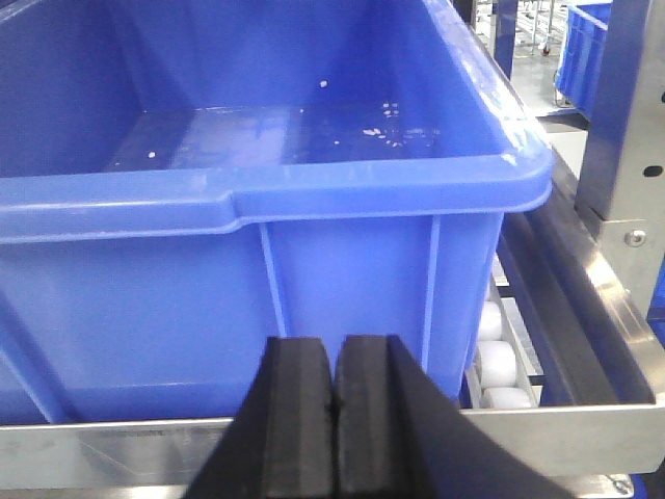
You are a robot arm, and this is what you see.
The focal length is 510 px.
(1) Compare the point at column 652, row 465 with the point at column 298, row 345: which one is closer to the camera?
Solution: point at column 298, row 345
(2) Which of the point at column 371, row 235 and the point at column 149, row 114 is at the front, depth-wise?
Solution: point at column 371, row 235
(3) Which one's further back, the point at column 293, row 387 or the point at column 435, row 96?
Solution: point at column 435, row 96
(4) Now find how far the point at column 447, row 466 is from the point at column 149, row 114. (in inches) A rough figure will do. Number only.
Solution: 25
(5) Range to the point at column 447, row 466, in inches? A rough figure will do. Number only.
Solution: 3
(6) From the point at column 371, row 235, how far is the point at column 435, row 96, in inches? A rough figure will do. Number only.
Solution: 6
